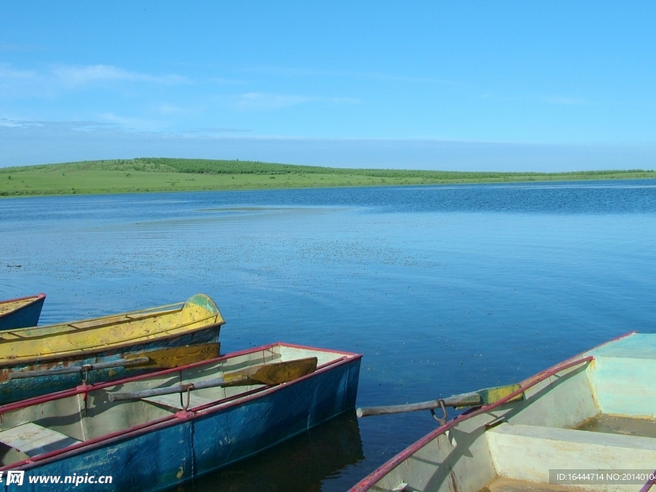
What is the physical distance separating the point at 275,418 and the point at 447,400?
2925mm

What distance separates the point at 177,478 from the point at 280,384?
1.92 metres

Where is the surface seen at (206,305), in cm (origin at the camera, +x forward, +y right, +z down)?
(1385, -248, 121)

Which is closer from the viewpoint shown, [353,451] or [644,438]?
[644,438]

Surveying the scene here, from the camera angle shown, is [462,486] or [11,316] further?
[11,316]

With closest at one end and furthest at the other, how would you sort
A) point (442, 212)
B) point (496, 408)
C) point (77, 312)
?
point (496, 408) < point (77, 312) < point (442, 212)

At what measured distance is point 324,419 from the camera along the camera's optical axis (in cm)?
1041

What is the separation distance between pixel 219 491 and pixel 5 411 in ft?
9.24

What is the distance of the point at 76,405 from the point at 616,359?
294 inches

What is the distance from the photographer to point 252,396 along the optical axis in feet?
30.0

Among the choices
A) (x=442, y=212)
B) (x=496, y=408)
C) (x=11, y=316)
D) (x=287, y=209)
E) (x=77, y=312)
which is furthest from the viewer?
(x=287, y=209)

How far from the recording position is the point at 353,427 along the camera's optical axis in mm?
10268

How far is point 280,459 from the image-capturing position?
9.32 m

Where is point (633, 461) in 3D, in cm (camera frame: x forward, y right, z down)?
(697, 318, 224)

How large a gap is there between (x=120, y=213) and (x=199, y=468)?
5219 centimetres

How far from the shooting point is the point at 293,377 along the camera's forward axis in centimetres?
982

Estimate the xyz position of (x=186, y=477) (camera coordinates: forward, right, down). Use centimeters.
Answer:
(859, -179, 294)

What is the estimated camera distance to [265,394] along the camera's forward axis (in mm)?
9189

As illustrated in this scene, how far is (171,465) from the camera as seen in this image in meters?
8.35

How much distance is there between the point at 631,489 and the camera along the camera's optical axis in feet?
22.4

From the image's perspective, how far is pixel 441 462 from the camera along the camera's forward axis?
22.3ft

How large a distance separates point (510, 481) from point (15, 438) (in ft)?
19.0

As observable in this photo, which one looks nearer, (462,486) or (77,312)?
(462,486)
